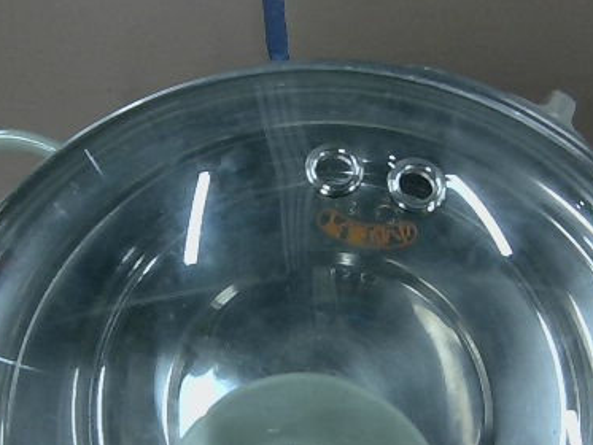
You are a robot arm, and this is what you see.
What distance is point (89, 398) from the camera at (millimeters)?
264
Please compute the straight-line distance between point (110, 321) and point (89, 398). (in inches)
1.2
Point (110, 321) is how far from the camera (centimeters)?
26.2
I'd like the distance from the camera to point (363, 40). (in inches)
13.8
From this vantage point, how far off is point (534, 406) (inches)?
10.8
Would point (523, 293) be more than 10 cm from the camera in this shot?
Yes.
